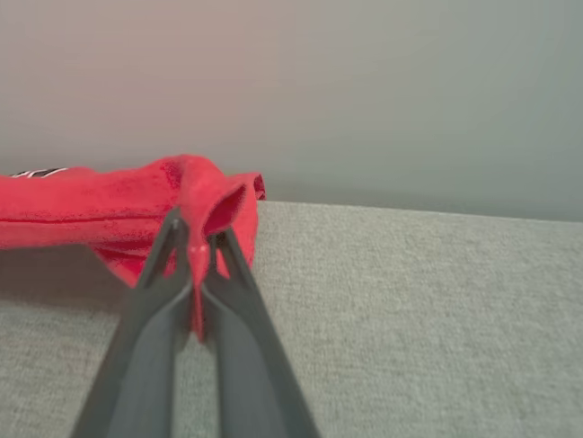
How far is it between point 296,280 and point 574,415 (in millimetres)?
103

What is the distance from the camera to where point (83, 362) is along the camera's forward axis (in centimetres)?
15.4

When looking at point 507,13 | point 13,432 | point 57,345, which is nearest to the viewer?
point 13,432

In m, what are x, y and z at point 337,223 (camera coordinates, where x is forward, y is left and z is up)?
(0.232, -0.022, -0.002)

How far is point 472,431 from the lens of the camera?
16.6 centimetres

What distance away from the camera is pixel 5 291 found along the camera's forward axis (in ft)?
0.547

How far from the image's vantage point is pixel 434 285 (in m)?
0.210

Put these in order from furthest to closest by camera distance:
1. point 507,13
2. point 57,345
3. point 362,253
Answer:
point 507,13, point 362,253, point 57,345

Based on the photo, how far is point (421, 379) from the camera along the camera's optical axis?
17.6 centimetres

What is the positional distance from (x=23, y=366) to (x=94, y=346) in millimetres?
26

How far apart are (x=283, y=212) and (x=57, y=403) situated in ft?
0.443

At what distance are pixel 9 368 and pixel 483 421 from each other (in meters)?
0.165

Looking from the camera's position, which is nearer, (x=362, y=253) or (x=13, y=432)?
(x=13, y=432)

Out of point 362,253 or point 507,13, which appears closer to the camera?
point 362,253

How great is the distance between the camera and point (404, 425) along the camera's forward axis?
6.43 inches

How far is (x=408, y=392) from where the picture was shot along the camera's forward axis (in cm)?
17.2

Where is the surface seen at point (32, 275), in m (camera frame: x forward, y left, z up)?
(0.175, 0.111, -0.026)

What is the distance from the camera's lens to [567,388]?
7.28 inches

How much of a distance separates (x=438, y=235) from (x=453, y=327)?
0.054 m

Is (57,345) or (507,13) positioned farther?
(507,13)

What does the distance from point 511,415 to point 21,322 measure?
18.0 centimetres

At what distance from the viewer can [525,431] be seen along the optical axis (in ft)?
0.559

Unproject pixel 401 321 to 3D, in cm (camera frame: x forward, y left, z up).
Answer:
(19.3, -4.1, -4.0)
